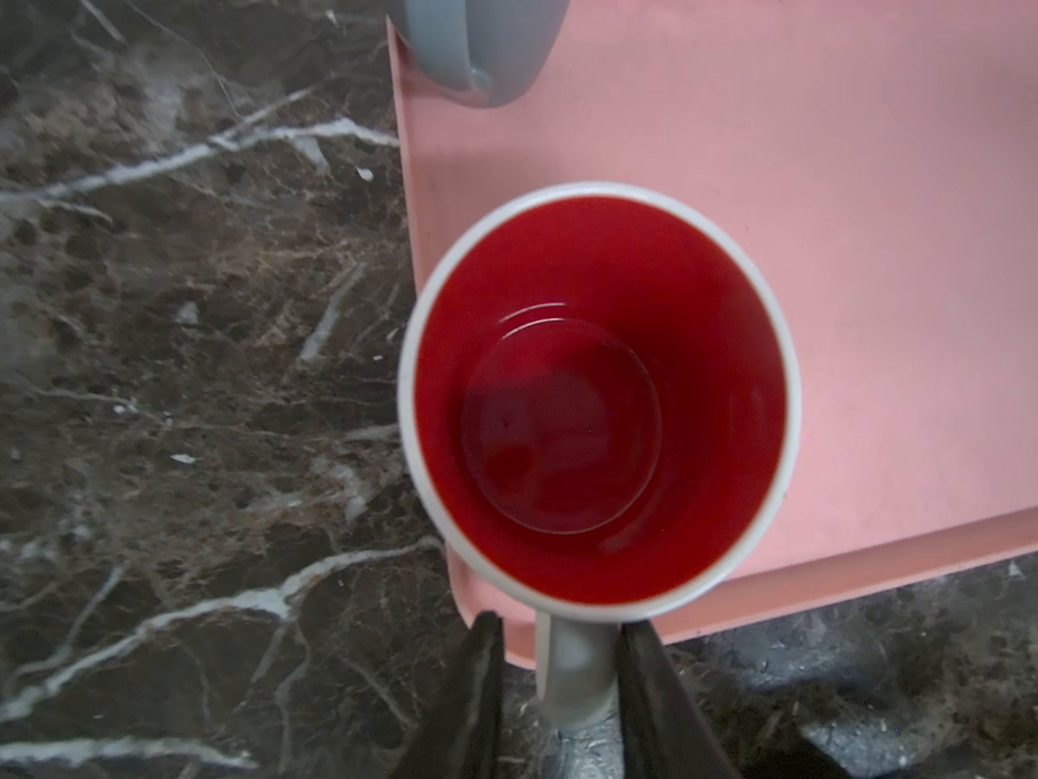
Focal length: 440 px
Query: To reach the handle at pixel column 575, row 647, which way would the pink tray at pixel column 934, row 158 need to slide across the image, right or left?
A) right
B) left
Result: B)
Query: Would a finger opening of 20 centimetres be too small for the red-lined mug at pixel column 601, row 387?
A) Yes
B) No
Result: B)
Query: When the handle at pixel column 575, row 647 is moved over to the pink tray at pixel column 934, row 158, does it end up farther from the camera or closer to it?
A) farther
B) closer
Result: A)
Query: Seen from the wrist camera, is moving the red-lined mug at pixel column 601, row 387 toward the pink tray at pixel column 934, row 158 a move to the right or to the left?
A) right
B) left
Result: A)
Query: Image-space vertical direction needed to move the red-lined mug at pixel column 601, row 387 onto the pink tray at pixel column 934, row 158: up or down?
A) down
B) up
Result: B)
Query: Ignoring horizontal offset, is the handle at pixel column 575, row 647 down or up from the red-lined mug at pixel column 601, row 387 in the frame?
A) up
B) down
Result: B)
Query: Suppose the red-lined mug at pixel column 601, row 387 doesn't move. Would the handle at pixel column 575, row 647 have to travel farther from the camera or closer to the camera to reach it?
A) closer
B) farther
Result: B)
